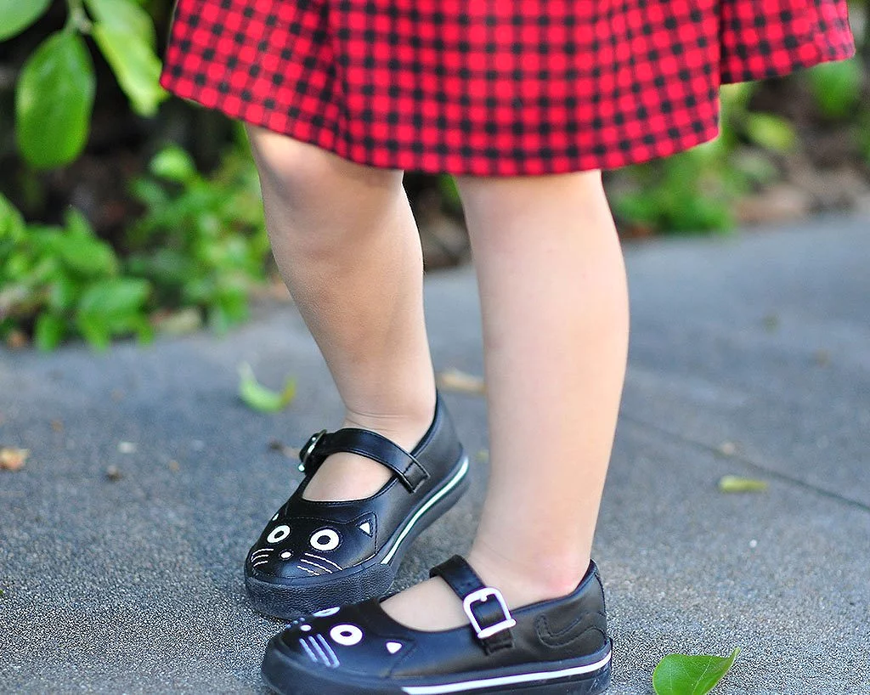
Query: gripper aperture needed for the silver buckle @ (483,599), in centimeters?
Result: 2.1 centimeters
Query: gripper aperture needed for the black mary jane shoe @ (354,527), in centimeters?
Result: 7.6 centimeters
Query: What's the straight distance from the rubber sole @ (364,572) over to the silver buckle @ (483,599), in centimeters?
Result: 9.4 centimeters
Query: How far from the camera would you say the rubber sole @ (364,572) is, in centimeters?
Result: 75.4 centimeters
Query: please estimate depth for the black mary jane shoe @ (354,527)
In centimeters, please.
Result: 75.9 centimeters
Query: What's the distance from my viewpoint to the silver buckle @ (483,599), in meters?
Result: 0.678 meters
